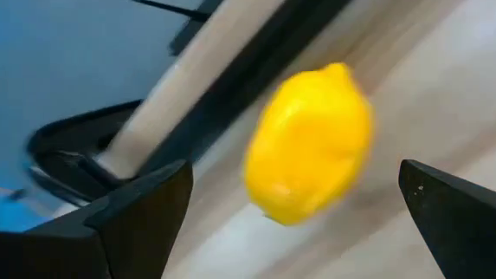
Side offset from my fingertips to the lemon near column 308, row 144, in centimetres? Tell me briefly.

Probably 0.3 cm to the right.

